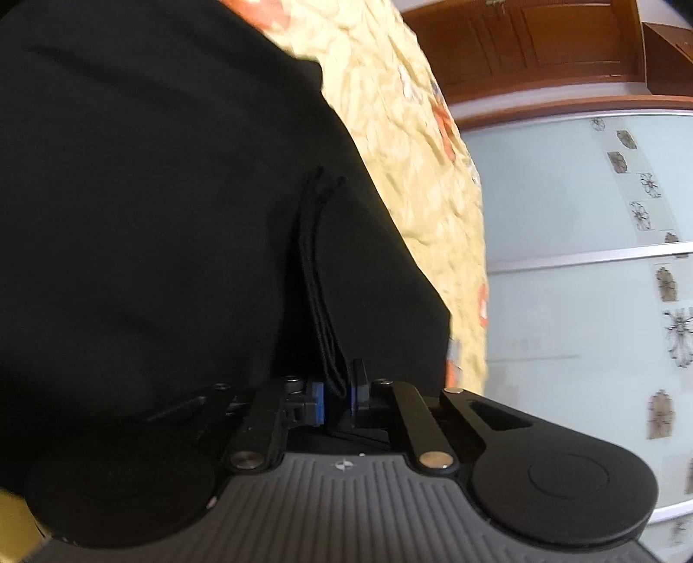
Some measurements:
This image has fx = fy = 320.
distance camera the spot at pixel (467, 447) Approximately 7.0 centimeters.
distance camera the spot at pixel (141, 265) Approximately 8.7 centimeters.
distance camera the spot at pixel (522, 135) Approximately 113.2 centimeters.
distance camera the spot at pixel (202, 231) Approximately 10.9 centimeters.
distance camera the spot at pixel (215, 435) Approximately 7.1 centimeters.
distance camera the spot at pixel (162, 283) Approximately 9.4 centimeters.
